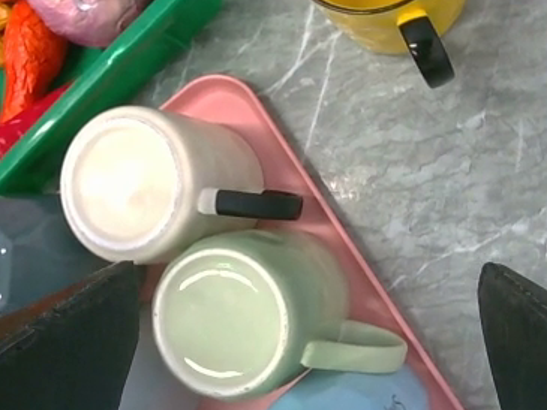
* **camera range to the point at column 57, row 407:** 10.9 cm
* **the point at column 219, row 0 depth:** 38.6 cm
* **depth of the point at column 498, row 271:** 13.1 cm
